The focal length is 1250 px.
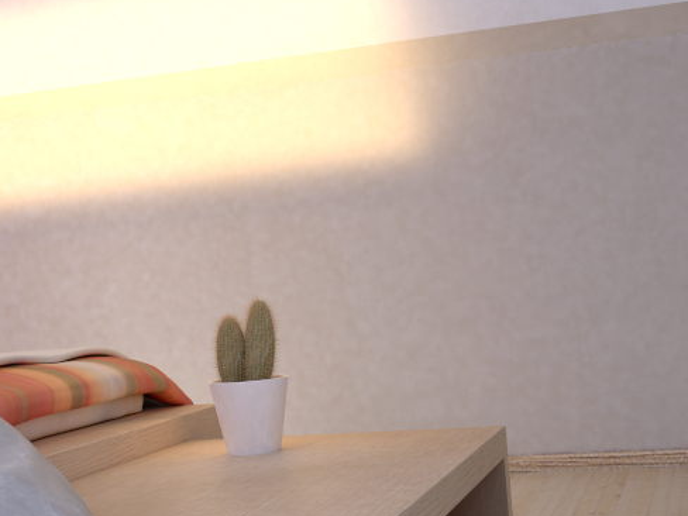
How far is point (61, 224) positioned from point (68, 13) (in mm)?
708

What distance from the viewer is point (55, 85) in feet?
13.3

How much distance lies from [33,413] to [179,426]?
0.42 m

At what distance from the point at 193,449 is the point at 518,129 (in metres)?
1.75

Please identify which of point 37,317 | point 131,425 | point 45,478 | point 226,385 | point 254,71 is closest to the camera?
point 45,478

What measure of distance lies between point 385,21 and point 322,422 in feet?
4.06

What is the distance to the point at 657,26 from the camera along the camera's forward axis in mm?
3598

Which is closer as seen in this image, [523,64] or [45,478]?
[45,478]

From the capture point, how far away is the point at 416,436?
2280 mm

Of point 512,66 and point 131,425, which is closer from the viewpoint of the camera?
point 131,425

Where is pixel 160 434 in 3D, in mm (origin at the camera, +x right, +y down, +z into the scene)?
(-353, 339, 2384)

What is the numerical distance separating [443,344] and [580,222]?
21.6 inches

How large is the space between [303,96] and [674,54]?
1.12m

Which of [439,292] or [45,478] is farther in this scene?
[439,292]

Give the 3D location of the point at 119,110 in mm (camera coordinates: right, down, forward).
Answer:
(-734, -480, 4083)

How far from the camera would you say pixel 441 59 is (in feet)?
12.4

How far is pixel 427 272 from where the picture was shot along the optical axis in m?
3.80

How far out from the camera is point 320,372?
3.89 metres

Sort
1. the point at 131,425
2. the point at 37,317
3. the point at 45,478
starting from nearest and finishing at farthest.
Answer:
the point at 45,478 < the point at 131,425 < the point at 37,317

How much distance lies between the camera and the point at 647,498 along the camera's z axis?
10.3 feet

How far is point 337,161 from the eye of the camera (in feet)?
12.7

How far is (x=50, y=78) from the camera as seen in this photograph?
4040 mm

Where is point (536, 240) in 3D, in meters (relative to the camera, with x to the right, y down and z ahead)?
(0.57, -0.05, 3.71)
